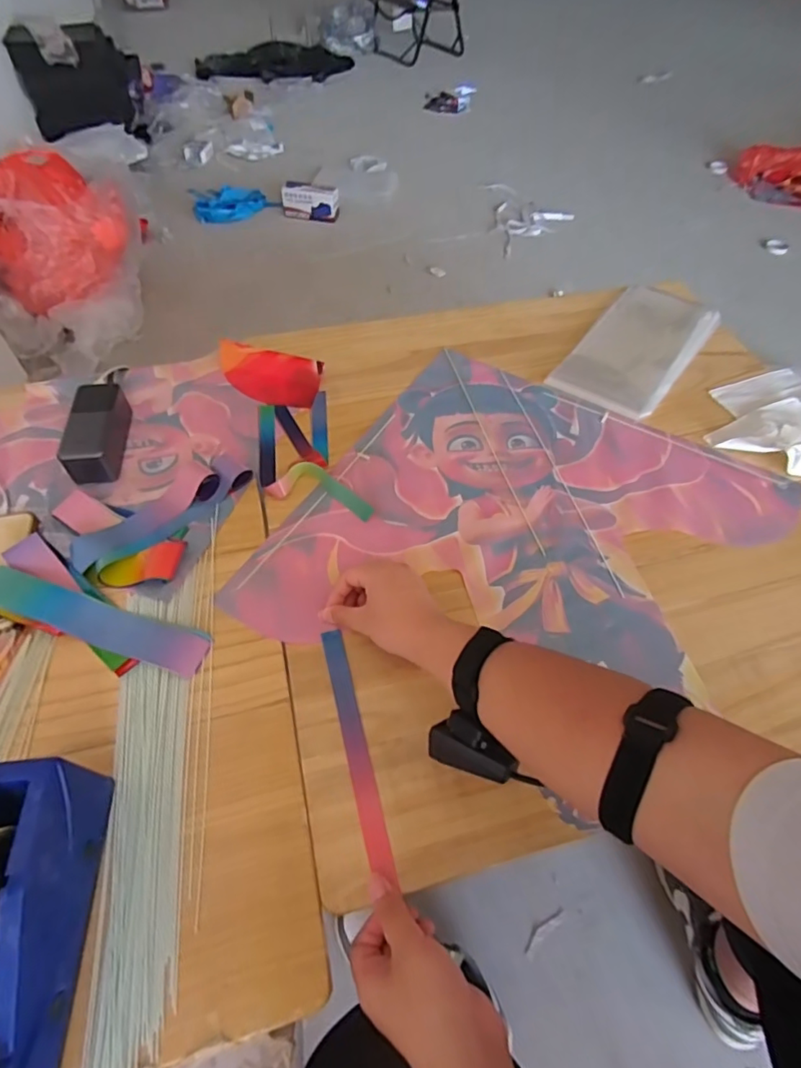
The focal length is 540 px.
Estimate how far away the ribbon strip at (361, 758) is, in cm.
49.6
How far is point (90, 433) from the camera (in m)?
0.661
